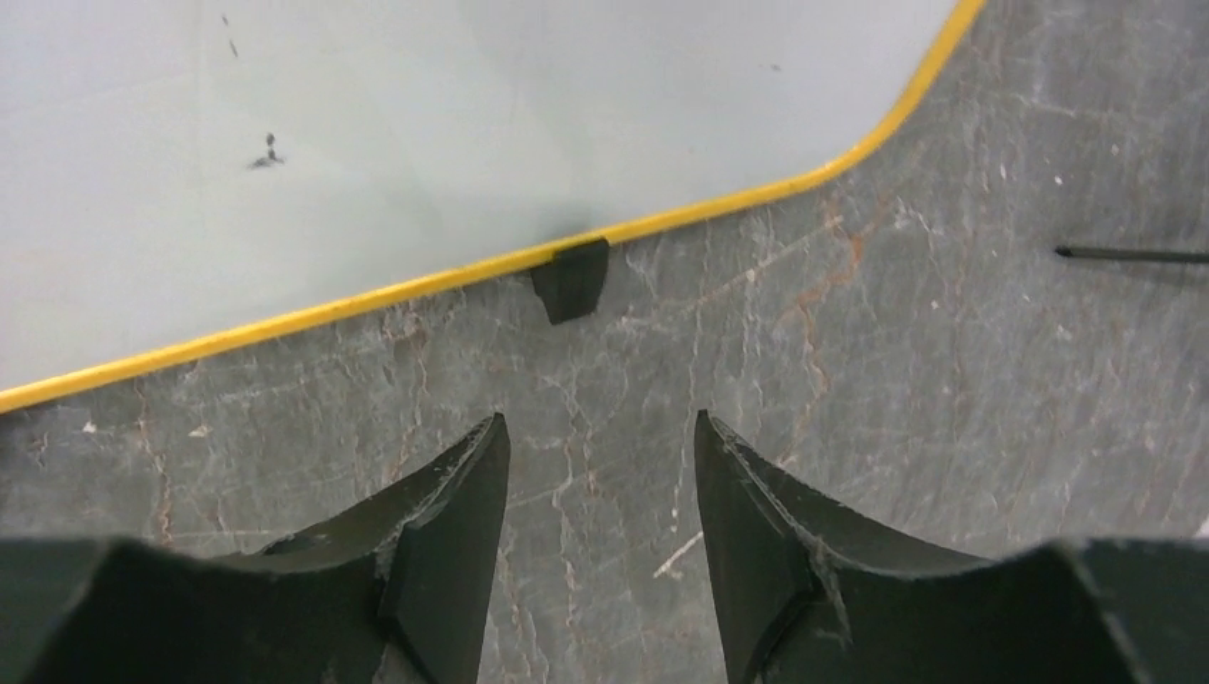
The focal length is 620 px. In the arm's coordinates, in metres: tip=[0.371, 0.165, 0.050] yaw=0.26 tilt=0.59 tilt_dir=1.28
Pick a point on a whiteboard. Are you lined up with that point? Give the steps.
Whiteboard: at (492, 127)
Spot straight below the gripper: (551, 350)
Offset right in the image ≈ -0.022 m
Offset up in the image ≈ 0.067 m
Image right, in the arm's axes = (cos(yaw), sin(yaw)) = (cos(0.26), sin(0.26)) = (0.966, 0.257)
Image up, in the arm's axes = (-sin(yaw), cos(yaw)) = (-0.257, 0.966)
Move = offset right × image right + offset up × image up = -0.022 × (0.966, 0.257) + 0.067 × (-0.257, 0.966) = (-0.038, 0.059) m
New position = tip + move = (0.371, 0.165) + (-0.038, 0.059) = (0.333, 0.224) m
Distance to move = √((-0.038)² + 0.059²) = 0.070 m
Lined up (within 0.02 m)? 0.070 ≥ 0.02, so no
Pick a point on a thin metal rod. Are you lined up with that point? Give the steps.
Thin metal rod: at (1077, 252)
Spot straight below the gripper: (551, 350)
Offset right in the image ≈ 0.204 m
Offset up in the image ≈ 0.016 m
Image right, in the arm's axes = (cos(yaw), sin(yaw)) = (cos(0.26), sin(0.26)) = (0.966, 0.257)
Image up, in the arm's axes = (-sin(yaw), cos(yaw)) = (-0.257, 0.966)
Move = offset right × image right + offset up × image up = 0.204 × (0.966, 0.257) + 0.016 × (-0.257, 0.966) = (0.193, 0.068) m
New position = tip + move = (0.371, 0.165) + (0.193, 0.068) = (0.564, 0.233) m
Distance to move = √(0.193² + 0.068²) = 0.205 m
Lined up (within 0.02 m)? 0.205 ≥ 0.02, so no
